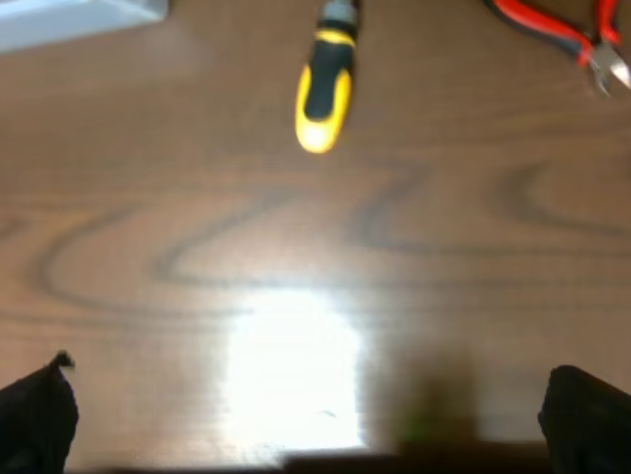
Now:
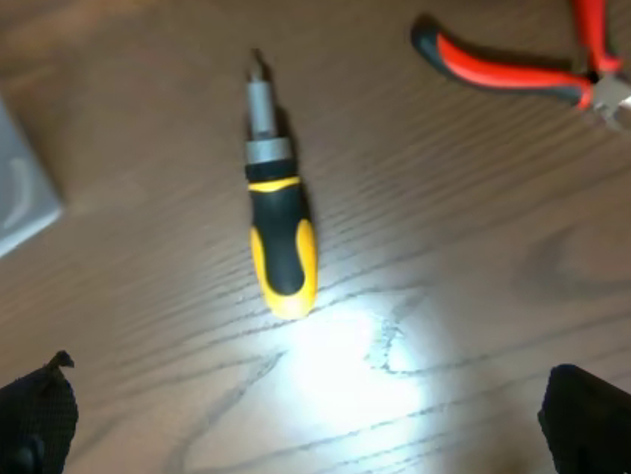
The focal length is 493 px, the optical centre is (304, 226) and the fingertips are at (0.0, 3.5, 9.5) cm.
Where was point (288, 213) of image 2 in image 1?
[338, 61]
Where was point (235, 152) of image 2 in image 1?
[312, 12]
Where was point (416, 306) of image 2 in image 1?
[405, 187]
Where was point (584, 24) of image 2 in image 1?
[601, 1]
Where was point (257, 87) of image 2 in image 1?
out of view
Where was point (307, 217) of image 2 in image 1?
[350, 74]
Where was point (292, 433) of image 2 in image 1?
[269, 268]
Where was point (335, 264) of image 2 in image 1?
[355, 129]
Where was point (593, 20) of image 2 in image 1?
out of view
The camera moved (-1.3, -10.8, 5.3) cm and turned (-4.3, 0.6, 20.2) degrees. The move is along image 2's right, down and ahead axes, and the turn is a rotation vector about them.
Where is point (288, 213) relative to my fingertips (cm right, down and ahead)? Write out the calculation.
Same point in image 1: (338, 61)
Lens distortion: small
With the camera's turn undone = (338, 61) rotated by (4.3, -0.6, -20.2) degrees = (266, 19)
Shift in y = 19 − 213 = -194 px
Pixels from centre = 19 − 226 = -207 px
Depth = (focal length × move down − pixels from centre × move ahead) / shift = (493 × (-10.8) − (-207) × 5.3) / (-194) = (-5324.4 − (-1097.1)) / (-194) = -4227.3 / (-194) = 21.8 cm
Right of the camera = (x − centre x) × depth / focal length = (288 − 304) × 21.8 / 493 = -0.7 cm
Down from the camera = (y − centre y) × depth / focal length = (213 − 226) × 21.8 / 493 = -0.6 cm
Offset = (right, down, depth) − fingertips = (-0.7, -0.6, 21.8) − (0.0, 3.5, 9.5) = (-0.7, -4.1, 12.3) cm
Between the fingers? no
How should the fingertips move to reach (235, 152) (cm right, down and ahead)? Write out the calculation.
Same point in image 1: (312, 12)
Lens distortion: small
With the camera's turn undone = (312, 12) rotated by (4.3, -0.6, -20.2) degrees = (223, -21)
Shift in y = -21 − 152 = -173 px
Pixels from centre = -21 − 226 = -247 px
Depth = (focal length × move down − pixels from centre × move ahead) / shift = (493 × (-10.8) − (-247) × 5.3) / (-173) = (-5324.4 − (-1309.1)) / (-173) = -4015.3 / (-173) = 23.2 cm
Right of the camera = (x − centre x) × depth / focal length = (235 − 304) × 23.2 / 493 = -3.2 cm
Down from the camera = (y − centre y) × depth / focal length = (152 − 226) × 23.2 / 493 = -3.5 cm
Offset = (right, down, depth) − fingertips = (-3.2, -3.5, 23.2) − (0.0, 3.5, 9.5) = (-3.2, -7.0, 13.7) cm
Between the fingers? no
